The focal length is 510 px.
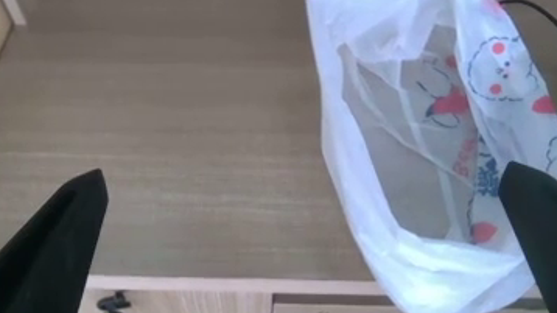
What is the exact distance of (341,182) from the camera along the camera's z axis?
16.46 inches

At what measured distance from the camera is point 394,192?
0.506 meters

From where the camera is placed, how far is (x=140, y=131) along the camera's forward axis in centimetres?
53.8

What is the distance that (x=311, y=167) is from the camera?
0.524m

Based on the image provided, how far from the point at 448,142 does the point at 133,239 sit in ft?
1.084

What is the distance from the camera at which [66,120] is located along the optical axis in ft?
1.776

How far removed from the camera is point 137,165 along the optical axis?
0.511 metres

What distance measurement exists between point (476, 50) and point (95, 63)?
0.415 meters

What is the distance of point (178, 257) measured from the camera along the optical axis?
45.1 centimetres

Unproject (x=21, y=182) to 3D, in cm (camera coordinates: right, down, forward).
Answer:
(-25.0, 2.6, 49.0)

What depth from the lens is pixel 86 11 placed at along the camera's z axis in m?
0.653

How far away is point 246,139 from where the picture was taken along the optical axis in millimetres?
540

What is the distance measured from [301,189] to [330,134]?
0.090 meters

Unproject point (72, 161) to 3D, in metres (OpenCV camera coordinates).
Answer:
(-0.206, 0.005, 0.508)

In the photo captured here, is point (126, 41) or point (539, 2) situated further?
point (539, 2)

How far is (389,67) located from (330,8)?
0.389 feet

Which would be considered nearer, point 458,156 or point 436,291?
point 436,291

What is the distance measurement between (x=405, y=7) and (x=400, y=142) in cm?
14.4

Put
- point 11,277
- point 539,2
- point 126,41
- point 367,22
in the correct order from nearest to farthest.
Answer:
point 11,277, point 367,22, point 126,41, point 539,2

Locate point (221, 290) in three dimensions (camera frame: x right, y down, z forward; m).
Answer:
(-0.051, 0.119, 0.450)

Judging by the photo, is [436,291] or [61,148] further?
[61,148]

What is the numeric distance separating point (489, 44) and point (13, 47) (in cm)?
52.7

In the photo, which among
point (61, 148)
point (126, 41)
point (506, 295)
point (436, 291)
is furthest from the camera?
point (126, 41)
